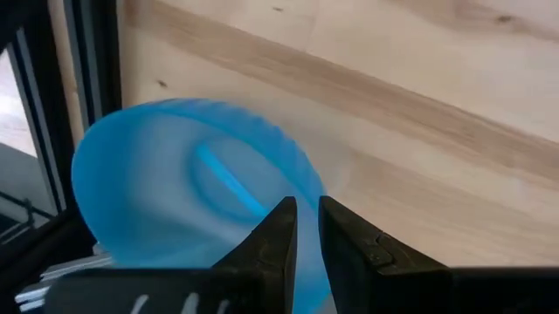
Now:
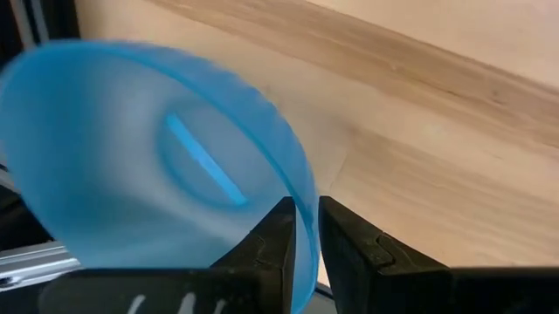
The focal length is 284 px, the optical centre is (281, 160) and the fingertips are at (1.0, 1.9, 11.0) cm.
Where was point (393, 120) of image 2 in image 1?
[389, 147]
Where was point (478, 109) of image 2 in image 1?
[455, 140]
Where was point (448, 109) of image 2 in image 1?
[432, 139]
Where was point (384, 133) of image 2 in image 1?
[382, 157]
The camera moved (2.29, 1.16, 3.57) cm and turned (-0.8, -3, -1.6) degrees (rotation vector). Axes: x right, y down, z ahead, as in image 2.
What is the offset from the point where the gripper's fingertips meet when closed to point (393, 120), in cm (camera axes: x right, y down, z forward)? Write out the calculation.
Match in image 1: (389, 147)
Lens distortion: small
Corrected for the turn = (389, 147) rotated by (0.8, 3, 1.6) degrees = (407, 146)
Shift in y = 146 - 120 = 26 px
Pixels from centre = 146 - 160 = -14 px
Depth = (focal length * move down - pixels from centre * move ahead) / shift = (284 * 1.16 - (-14) * 3.57) / 26 = (329.44 - (-49.98)) / 26 = 379.42 / 26 = 14.6 cm
Right of the camera = (x - centre x) * depth / focal length = (393 - 281) * 14.6 / 284 = 5.8 cm
Down from the camera = (y - centre y) * depth / focal length = (120 - 160) * 14.6 / 284 = -2.1 cm
From the fingertips = (right, down, depth) - fingertips = (5.8, -2.1, 14.6) - (1.0, 1.9, 11.0) = (4.8, -4.0, 3.6) cm
Between the fingers? no
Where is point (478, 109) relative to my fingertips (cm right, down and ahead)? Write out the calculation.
Match in image 1: (455, 140)
Lens distortion: small
Corrected for the turn = (455, 140) rotated by (0.8, 3, 1.6) degrees = (477, 141)
Shift in y = 141 - 109 = 32 px
Pixels from centre = 141 - 160 = -19 px
Depth = (focal length * move down - pixels from centre * move ahead) / shift = (284 * 1.16 - (-19) * 3.57) / 32 = (329.44 - (-67.83)) / 32 = 397.27 / 32 = 12.4 cm
Right of the camera = (x - centre x) * depth / focal length = (478 - 281) * 12.4 / 284 = 8.6 cm
Down from the camera = (y - centre y) * depth / focal length = (109 - 160) * 12.4 / 284 = -2.2 cm
From the fingertips = (right, down, depth) - fingertips = (8.6, -2.2, 12.4) - (1.0, 1.9, 11.0) = (7.6, -4.1, 1.4) cm
Between the fingers? no
